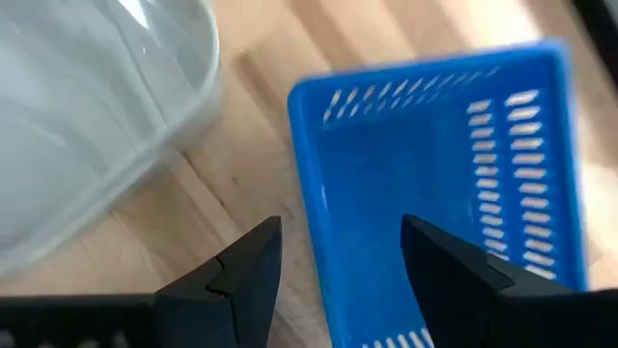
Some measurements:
Forward distance along the gripper's pointing direction, fingertips to the blue basket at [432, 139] in m? -> 0.079 m.
Lateral shift needed to align the end effector with the blue basket in m? -> Right 0.058 m.
